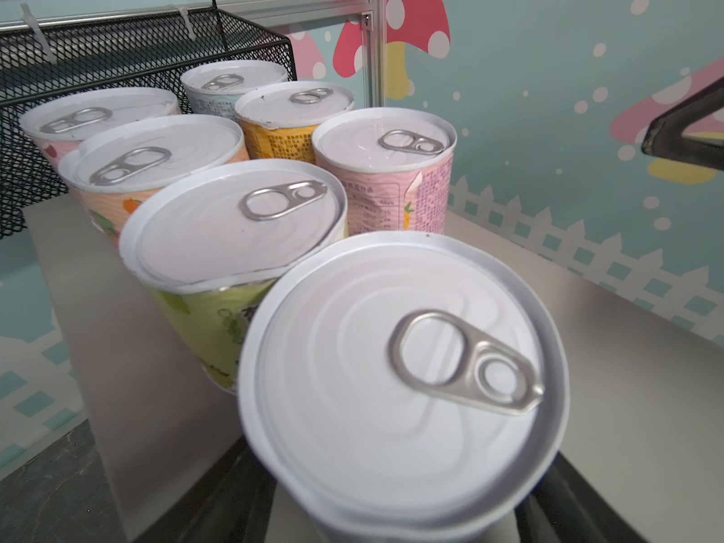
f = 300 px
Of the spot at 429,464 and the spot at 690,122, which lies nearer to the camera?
The spot at 429,464.

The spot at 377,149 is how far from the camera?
146 millimeters.

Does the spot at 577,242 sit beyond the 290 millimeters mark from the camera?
Yes.

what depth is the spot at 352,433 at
65 millimeters.

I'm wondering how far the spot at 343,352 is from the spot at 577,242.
624 millimeters.

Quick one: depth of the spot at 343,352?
76 millimeters.

